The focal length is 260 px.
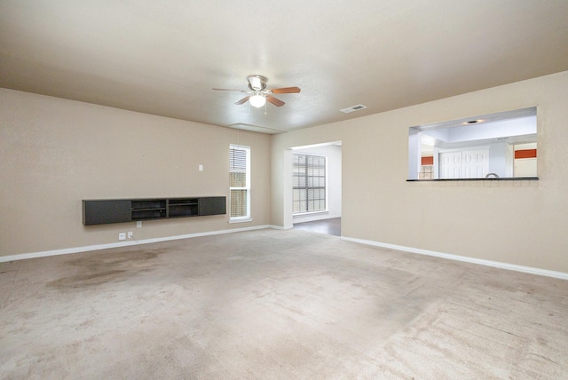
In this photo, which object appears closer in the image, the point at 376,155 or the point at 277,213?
the point at 376,155

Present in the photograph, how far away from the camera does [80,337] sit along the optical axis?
201 centimetres

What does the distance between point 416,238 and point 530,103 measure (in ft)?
8.24

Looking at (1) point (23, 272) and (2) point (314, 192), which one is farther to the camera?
(2) point (314, 192)

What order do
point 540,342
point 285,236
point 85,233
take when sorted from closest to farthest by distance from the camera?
point 540,342 < point 85,233 < point 285,236

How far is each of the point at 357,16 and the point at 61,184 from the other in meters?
5.07

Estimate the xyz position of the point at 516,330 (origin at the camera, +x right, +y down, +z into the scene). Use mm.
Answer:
(1865, 1130, 2115)

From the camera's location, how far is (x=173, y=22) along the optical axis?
2326mm

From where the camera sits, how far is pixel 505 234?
12.3ft

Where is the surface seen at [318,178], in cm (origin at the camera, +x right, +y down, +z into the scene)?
(118, -38, 911)

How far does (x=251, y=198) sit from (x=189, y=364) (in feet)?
17.9

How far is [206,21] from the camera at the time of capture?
2.31 m

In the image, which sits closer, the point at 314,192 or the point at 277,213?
the point at 277,213

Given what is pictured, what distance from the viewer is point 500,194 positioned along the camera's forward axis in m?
3.83

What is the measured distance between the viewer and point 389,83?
144 inches

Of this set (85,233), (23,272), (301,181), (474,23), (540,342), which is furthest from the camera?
(301,181)

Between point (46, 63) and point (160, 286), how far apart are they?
295 centimetres

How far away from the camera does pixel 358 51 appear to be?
9.22 ft

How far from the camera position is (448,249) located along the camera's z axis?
4.30m

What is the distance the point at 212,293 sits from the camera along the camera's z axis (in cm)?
286

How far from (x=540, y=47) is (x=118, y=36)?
427 cm

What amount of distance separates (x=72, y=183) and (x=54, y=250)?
1.15 metres

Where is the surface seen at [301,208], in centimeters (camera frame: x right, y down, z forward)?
(57, 59, 860)
